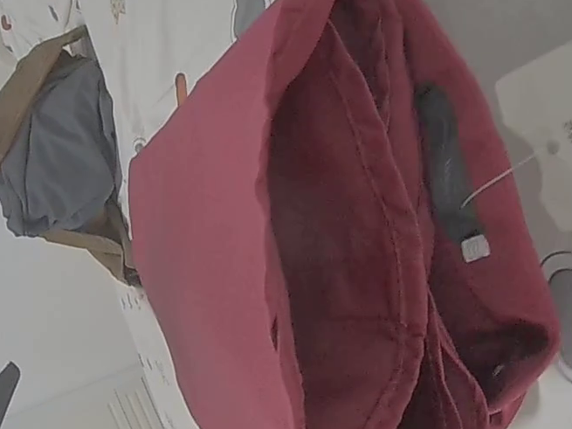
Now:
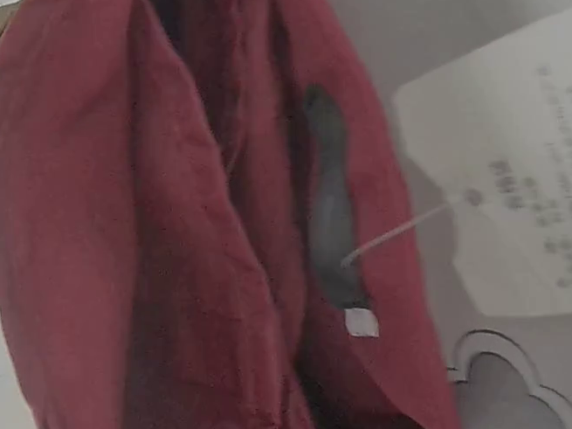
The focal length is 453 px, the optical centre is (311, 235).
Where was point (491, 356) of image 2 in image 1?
[565, 271]
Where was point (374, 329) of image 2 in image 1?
[486, 251]
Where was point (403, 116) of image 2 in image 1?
[491, 101]
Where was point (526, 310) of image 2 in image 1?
out of view
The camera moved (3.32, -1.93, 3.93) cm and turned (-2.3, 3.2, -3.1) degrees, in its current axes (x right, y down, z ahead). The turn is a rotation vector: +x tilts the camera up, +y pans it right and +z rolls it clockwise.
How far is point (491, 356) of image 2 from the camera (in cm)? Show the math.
Same point in image 1: (565, 271)
Lens distortion: too large to triangulate
Estimated depth ≈ 10.3 cm
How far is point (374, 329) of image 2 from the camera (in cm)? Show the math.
Same point in image 1: (486, 251)
Lens distortion: too large to triangulate
Estimated depth ≈ 9.8 cm
